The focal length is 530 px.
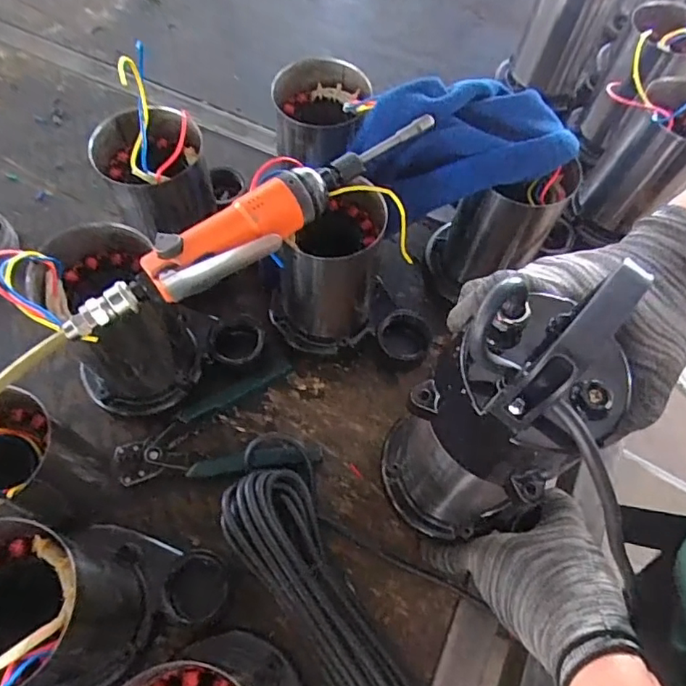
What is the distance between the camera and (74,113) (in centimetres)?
69.7

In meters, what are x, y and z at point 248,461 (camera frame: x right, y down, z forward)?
(-0.086, 0.108, 0.487)

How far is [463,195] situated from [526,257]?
0.11 m

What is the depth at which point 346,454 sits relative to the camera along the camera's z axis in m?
0.51

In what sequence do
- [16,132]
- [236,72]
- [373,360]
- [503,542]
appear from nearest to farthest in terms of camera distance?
[503,542], [373,360], [16,132], [236,72]

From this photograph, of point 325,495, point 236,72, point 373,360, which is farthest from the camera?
point 236,72

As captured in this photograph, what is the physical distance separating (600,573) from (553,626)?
0.151 feet

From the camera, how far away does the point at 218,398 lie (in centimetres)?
52.7

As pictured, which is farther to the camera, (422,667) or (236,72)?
(236,72)

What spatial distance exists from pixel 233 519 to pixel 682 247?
0.38 metres

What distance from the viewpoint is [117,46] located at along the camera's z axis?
2.512ft

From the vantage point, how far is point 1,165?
652 millimetres

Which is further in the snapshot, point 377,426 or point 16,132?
point 16,132

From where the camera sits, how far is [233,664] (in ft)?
1.33

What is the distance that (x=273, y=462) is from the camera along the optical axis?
489 millimetres

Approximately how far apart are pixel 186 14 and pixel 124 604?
81.3 cm

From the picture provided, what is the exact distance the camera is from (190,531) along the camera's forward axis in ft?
1.55

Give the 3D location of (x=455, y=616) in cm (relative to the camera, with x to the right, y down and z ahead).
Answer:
(9.4, 22.8, 44.5)

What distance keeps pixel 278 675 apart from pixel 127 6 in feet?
2.98

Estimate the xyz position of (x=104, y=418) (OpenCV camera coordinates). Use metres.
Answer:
(-0.234, 0.074, 0.522)

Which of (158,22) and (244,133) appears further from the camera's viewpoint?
(158,22)

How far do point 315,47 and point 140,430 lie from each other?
2.029 ft

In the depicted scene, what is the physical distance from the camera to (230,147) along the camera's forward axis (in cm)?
67.9
